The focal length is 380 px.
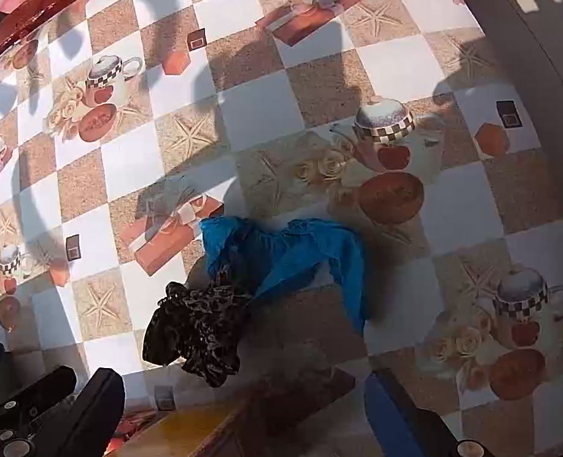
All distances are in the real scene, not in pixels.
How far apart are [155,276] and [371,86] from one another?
252 mm

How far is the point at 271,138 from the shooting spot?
0.316 m

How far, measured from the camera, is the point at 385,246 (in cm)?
28.6

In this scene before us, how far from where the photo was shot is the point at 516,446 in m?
0.233

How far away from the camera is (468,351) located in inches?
10.20

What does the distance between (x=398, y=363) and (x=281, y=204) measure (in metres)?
0.157

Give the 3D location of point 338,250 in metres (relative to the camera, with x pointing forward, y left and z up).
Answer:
(0.253, -0.038, -0.014)

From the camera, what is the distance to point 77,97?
37.0 centimetres

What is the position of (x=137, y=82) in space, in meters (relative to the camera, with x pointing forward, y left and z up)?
(0.354, 0.144, 0.156)

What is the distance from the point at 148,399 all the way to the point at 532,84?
3.603ft

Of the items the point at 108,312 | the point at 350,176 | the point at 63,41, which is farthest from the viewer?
the point at 63,41

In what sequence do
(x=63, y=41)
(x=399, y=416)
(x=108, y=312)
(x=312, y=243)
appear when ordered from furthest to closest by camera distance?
(x=63, y=41), (x=108, y=312), (x=312, y=243), (x=399, y=416)

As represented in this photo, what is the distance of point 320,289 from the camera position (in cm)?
29.0

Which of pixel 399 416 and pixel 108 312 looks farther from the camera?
pixel 108 312

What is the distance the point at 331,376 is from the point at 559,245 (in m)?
0.221

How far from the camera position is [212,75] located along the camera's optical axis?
336 mm

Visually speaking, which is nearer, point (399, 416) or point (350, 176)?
point (399, 416)

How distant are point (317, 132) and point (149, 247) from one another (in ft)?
0.585

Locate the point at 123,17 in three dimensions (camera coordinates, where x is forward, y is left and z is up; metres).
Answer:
(0.368, 0.176, 0.255)

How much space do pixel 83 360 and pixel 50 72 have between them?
0.354 m

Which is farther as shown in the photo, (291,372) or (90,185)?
(90,185)

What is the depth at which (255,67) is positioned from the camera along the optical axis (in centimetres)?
32.8

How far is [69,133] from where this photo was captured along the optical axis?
366 mm
